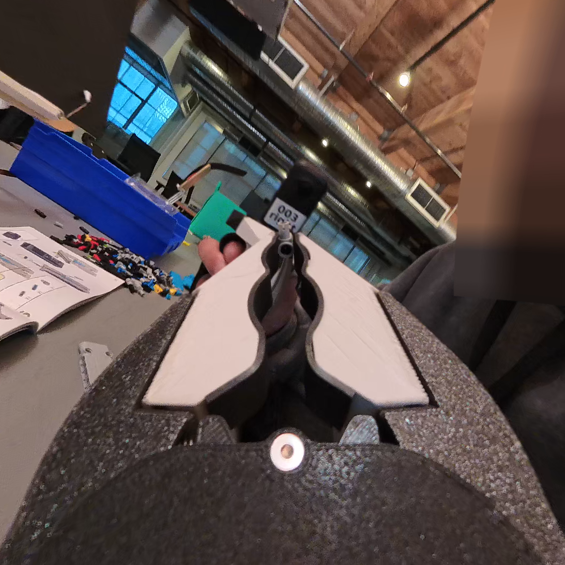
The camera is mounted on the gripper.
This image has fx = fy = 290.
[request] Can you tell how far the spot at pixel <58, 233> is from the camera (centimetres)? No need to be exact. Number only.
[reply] 42
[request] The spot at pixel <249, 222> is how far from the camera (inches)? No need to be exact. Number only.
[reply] 8
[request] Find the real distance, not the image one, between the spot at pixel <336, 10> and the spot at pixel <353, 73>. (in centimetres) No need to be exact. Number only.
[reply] 69
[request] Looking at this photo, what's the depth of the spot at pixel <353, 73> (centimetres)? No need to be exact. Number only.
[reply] 348
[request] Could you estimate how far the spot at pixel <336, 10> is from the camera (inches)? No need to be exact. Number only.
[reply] 116
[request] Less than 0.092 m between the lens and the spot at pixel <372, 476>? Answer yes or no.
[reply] yes
